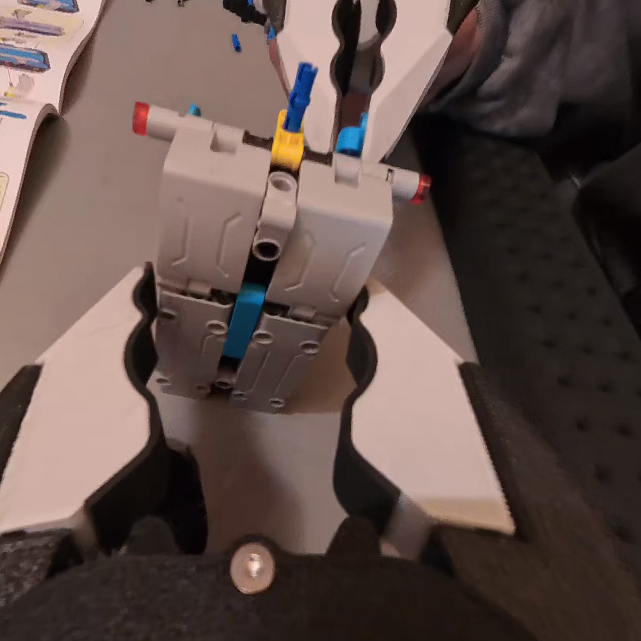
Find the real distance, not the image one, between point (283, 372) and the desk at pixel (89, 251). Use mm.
128 millimetres
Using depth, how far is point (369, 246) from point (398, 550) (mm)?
66 millimetres
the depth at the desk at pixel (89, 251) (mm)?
192 millimetres
